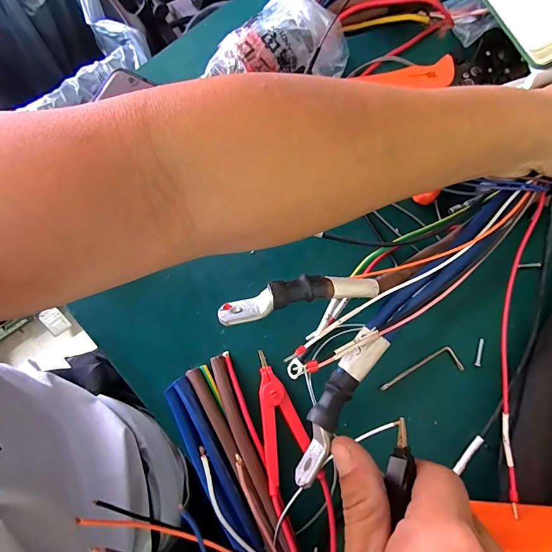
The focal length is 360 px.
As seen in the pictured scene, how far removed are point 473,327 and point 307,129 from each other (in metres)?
0.21

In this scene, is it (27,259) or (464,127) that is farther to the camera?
(464,127)

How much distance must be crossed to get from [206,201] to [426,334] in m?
0.20

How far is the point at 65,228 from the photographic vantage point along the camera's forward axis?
0.14 meters

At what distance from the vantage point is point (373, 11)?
29.2 centimetres

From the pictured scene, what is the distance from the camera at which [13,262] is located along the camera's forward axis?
0.13 metres

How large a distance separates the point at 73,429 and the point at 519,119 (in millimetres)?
391

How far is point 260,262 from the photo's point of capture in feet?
0.95

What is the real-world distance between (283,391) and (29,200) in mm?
193

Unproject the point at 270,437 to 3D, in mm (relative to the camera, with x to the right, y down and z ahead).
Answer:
(-4, 111, 247)

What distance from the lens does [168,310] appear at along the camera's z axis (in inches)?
10.97

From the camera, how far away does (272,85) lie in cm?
16.0

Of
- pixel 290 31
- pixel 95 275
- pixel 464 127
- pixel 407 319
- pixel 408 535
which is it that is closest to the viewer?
pixel 408 535

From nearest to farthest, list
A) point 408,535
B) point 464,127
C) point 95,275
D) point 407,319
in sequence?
point 408,535 → point 95,275 → point 464,127 → point 407,319

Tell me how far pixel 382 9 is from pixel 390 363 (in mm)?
285

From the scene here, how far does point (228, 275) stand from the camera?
0.29 metres

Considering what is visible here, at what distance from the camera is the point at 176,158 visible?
15.5 cm

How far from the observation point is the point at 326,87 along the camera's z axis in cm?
17.0

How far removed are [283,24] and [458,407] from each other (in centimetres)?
31.4

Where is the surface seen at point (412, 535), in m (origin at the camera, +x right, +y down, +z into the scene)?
(0.051, 0.097, 0.134)

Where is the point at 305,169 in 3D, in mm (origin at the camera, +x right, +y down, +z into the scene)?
(14, -50, 170)

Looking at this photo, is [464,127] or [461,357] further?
[461,357]

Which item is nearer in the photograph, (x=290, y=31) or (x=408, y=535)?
(x=408, y=535)
